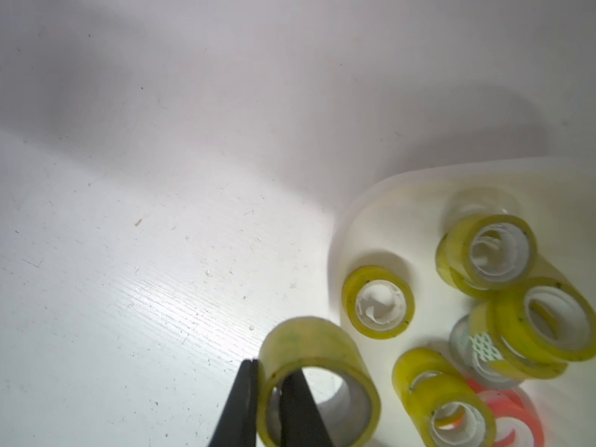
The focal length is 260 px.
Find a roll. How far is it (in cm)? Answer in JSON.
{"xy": [541, 300], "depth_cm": 16.2}
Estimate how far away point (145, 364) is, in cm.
22.4
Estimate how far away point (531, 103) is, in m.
0.188
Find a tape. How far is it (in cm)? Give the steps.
Location: (378, 303)
Endpoints: (358, 330), (396, 275)
Apparent size = √((396 − 358)² + (330 − 275)²) = 67 px
True size ≈ 4.7 cm
Distance = focal length × true size ÷ apparent size = 260 × 4.7 ÷ 67 = 18.2 cm
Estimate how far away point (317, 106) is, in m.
0.198
